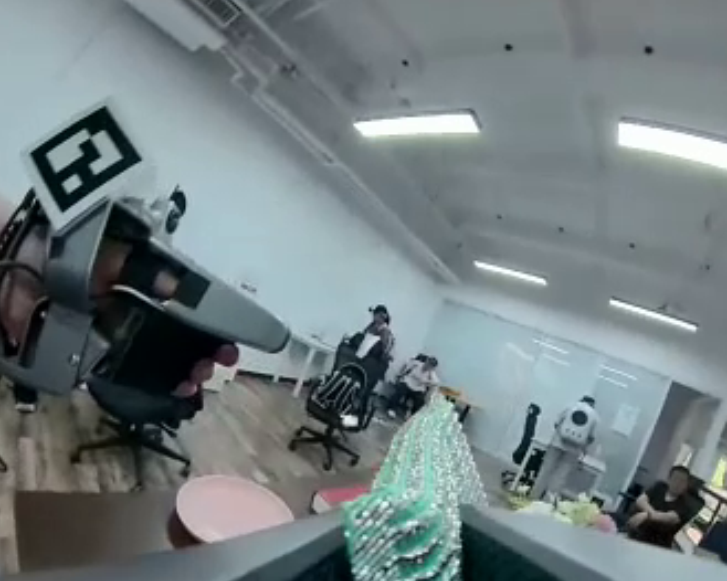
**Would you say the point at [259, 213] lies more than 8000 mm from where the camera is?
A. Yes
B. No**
B.

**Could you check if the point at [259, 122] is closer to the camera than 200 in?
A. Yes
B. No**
A.

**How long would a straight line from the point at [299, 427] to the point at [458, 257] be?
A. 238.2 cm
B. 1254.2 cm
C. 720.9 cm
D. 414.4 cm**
D.

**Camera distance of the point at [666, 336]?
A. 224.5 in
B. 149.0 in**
B.

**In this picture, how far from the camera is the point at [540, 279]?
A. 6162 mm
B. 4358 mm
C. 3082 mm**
B.

